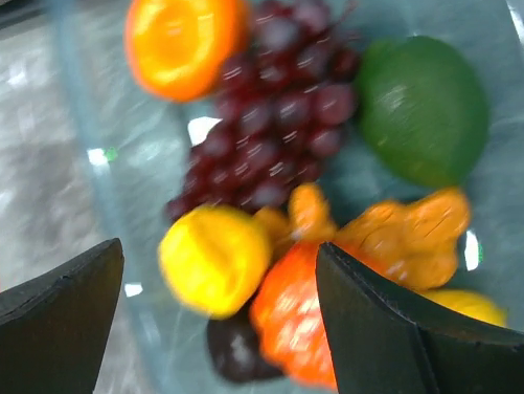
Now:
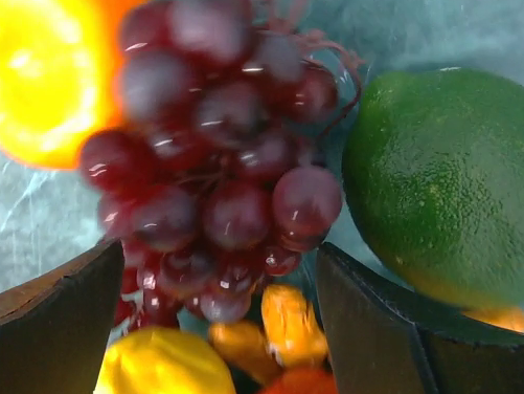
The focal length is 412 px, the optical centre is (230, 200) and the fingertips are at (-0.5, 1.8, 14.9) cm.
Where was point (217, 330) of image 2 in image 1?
[261, 212]
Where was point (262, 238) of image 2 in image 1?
[306, 122]
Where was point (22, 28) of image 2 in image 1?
[174, 8]
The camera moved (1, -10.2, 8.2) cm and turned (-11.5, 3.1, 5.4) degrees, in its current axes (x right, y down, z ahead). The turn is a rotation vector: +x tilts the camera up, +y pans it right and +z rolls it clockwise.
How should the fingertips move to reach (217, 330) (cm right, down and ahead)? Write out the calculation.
In image 1: (261, 212)
Lens distortion: small
With the camera's turn undone = (261, 212) rotated by (11.5, -3.1, -5.4) degrees = (236, 127)
Shift in y = 127 - 330 = -203 px
Pixels from centre = 127 - 200 = -73 px
Depth = (focal length × move down - pixels from centre × move ahead) / shift = (412 × (-10.2) - (-73) × 8.2) / (-203) = (-4202.4 - (-598.6)) / (-203) = -3603.8 / (-203) = 17.8 cm
Right of the camera = (x - centre x) × depth / focal length = (217 - 230) × 17.8 / 412 = -0.6 cm
Down from the camera = (y - centre y) × depth / focal length = (330 - 200) × 17.8 / 412 = 5.6 cm
From the fingertips = (right, down, depth) - fingertips = (-0.6, 5.6, 17.8) - (-0.5, 1.8, 14.9) = (-0.1, 3.8, 2.9) cm
Between the fingers? no
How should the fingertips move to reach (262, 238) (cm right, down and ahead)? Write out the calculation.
In image 1: (306, 122)
Lens distortion: small
With the camera's turn undone = (306, 122) rotated by (11.5, -3.1, -5.4) degrees = (275, 27)
Shift in y = 27 - 238 = -211 px
Pixels from centre = 27 - 200 = -173 px
Depth = (focal length × move down - pixels from centre × move ahead) / shift = (412 × (-10.2) - (-173) × 8.2) / (-211) = (-4202.4 - (-1418.6)) / (-211) = -2783.8 / (-211) = 13.2 cm
Right of the camera = (x - centre x) × depth / focal length = (262 - 230) × 13.2 / 412 = 1.0 cm
Down from the camera = (y - centre y) × depth / focal length = (238 - 200) × 13.2 / 412 = 1.2 cm
From the fingertips = (right, down, depth) - fingertips = (1.0, 1.2, 13.2) - (-0.5, 1.8, 14.9) = (1.5, -0.6, -1.7) cm
Between the fingers? maybe
